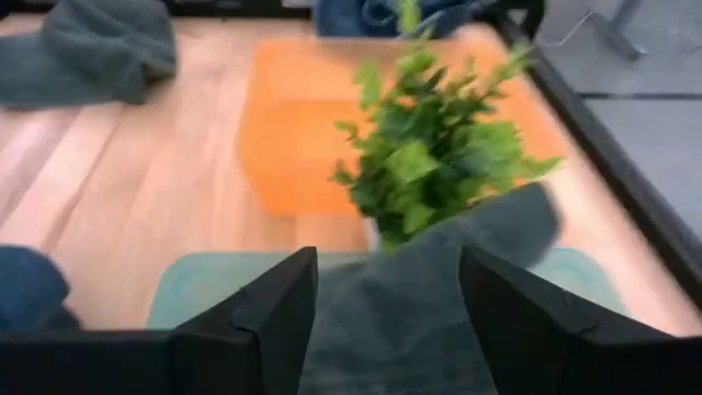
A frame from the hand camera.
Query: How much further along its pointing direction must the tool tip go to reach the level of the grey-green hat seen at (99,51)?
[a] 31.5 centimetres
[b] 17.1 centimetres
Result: a
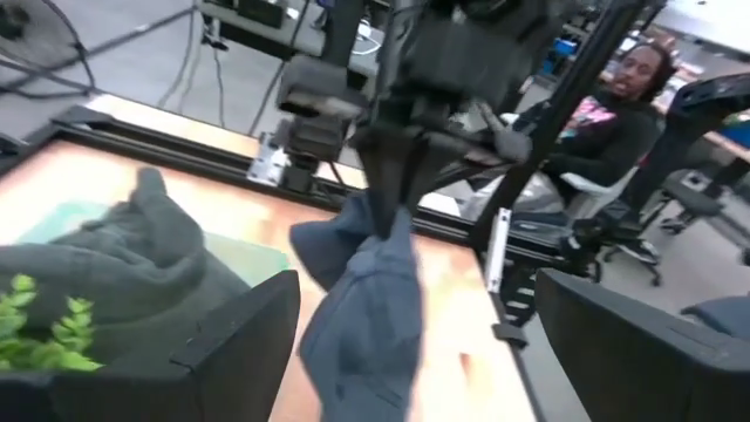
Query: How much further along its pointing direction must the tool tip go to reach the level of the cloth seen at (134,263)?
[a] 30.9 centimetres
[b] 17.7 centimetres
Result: b
